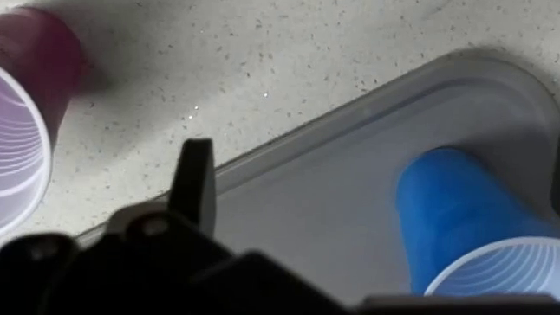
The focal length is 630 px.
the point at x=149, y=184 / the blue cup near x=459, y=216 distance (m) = 0.188
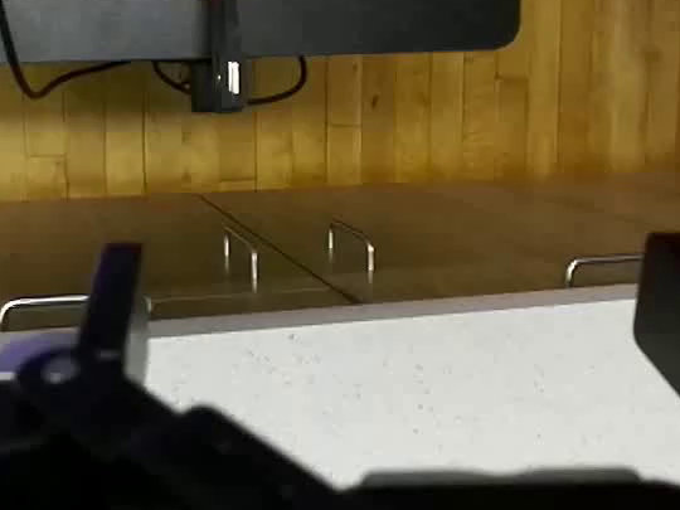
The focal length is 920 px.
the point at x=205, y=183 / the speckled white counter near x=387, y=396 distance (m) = 0.884
